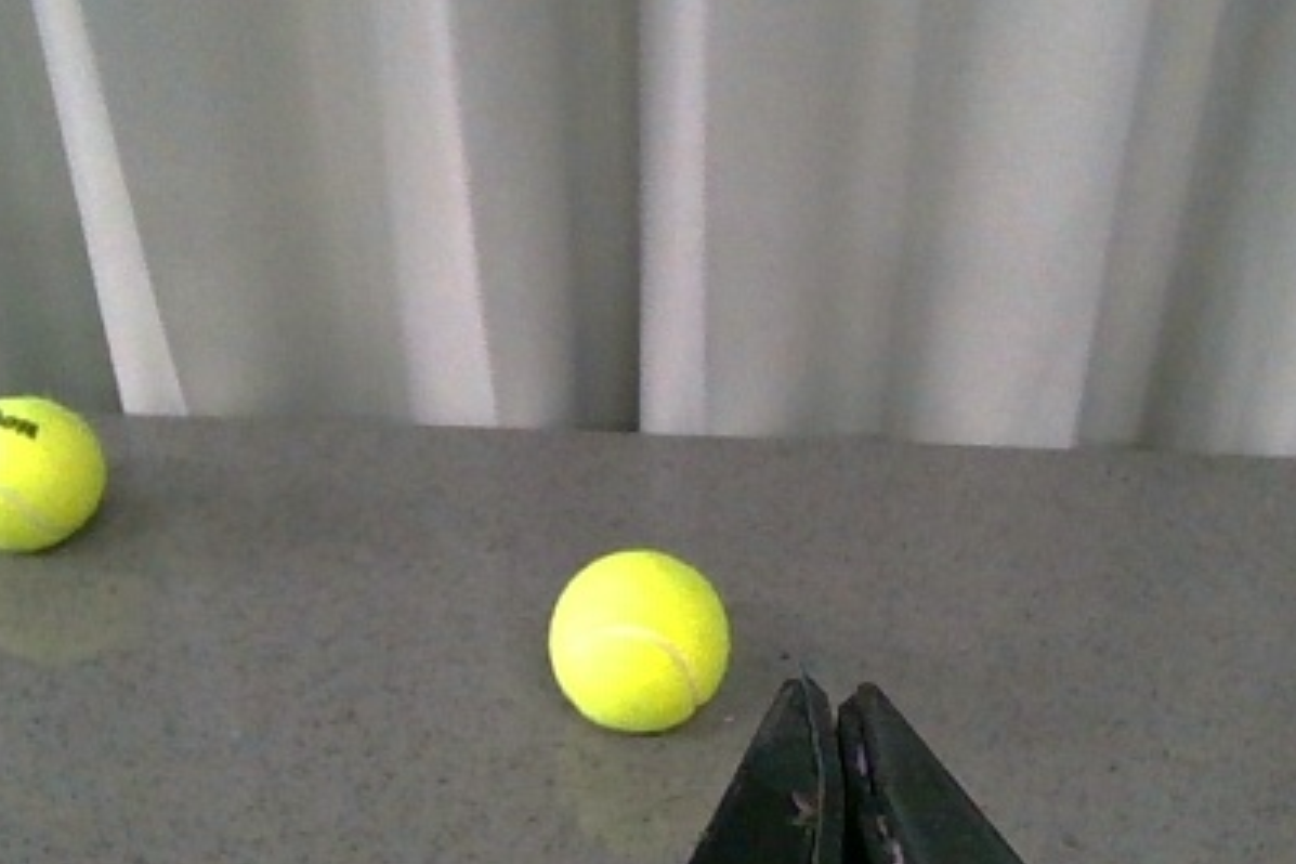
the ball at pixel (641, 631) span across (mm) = 64
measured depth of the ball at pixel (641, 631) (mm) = 461
